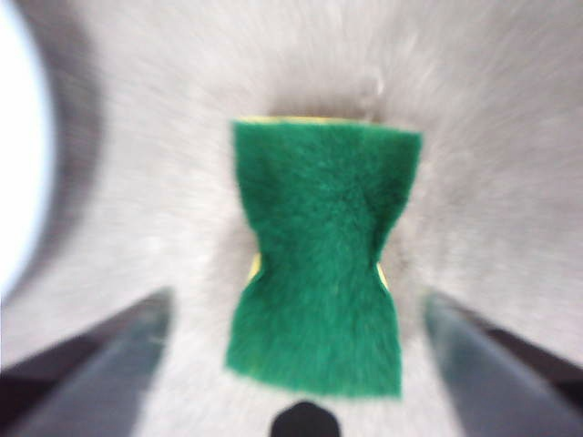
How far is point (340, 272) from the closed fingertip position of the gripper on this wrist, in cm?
2.3

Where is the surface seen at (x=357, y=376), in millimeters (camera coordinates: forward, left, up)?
(80, -11, -31)

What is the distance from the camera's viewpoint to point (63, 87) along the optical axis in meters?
0.186

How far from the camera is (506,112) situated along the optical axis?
0.568ft

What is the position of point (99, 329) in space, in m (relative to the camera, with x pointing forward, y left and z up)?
(0.102, 0.049, -0.028)

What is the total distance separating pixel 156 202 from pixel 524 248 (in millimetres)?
163

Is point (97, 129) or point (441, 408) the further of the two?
point (97, 129)

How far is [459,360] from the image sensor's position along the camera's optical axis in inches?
4.41

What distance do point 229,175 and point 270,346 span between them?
10.2 centimetres

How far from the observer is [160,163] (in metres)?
0.185

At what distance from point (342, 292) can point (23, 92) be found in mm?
155

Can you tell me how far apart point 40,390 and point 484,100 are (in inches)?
7.01

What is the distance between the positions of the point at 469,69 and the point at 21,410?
0.602ft

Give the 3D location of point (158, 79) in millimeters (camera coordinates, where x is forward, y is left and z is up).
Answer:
(183, 62, 61)

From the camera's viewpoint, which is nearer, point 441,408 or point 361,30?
point 441,408

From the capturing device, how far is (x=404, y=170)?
0.486 ft

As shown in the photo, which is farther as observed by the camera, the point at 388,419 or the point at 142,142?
the point at 142,142

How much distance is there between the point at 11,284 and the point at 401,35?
7.78 inches

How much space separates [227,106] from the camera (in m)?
0.181

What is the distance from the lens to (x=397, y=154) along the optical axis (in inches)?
5.75

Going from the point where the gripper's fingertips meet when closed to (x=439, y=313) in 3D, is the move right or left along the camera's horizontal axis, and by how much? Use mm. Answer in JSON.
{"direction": "right", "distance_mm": 46}

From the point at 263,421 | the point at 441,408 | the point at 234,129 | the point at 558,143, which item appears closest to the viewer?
the point at 441,408

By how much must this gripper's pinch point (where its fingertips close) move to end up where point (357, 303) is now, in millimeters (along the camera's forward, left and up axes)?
(17, -22, -6)

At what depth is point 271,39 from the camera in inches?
6.99

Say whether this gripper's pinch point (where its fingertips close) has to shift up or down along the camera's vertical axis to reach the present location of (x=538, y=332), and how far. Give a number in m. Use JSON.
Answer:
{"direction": "down", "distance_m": 0.024}

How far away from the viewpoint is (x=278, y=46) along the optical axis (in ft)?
0.583

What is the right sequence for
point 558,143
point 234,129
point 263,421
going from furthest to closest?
point 558,143 > point 234,129 > point 263,421
